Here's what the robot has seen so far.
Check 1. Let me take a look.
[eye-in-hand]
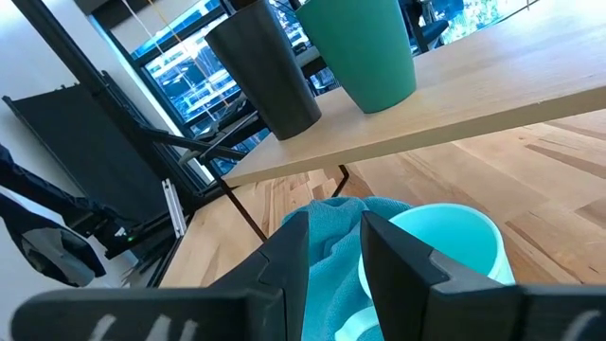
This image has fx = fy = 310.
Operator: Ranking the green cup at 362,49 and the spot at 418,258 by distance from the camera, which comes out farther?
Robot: The green cup at 362,49
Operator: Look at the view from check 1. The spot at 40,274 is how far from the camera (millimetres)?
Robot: 2343 mm
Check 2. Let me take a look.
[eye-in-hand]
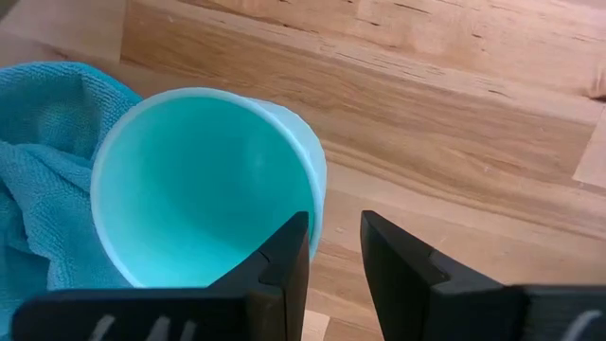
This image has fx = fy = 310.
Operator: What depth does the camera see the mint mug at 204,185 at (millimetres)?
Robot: 166 mm
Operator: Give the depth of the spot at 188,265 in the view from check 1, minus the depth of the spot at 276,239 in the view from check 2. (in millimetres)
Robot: 466 mm
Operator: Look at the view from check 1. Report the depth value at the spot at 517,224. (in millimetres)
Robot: 288 mm
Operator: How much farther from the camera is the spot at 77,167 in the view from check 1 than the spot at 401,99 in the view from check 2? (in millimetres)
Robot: 2430 mm
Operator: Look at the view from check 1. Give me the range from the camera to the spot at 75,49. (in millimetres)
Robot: 645 mm
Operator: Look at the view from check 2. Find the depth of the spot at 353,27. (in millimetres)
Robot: 186 mm
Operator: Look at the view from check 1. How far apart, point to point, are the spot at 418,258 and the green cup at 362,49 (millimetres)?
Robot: 206 mm
